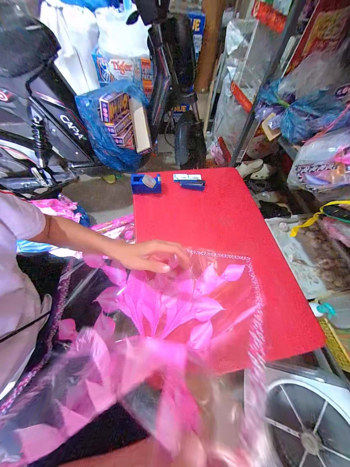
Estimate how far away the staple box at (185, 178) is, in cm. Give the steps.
Edges: (173, 177), (201, 177)
Actual size ~ 10.9 cm
Size in the image = 201 - 173 = 28 px
Focal length ~ 150 px
Depth = focal length * actual size / size in the image = 150 * 10.9 / 28 = 58.4 cm
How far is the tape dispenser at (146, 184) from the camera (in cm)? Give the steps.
Edges: (130, 183), (161, 183)
Actual size ~ 10.6 cm
Size in the image = 161 - 130 = 31 px
Depth = focal length * actual size / size in the image = 150 * 10.6 / 31 = 51.3 cm
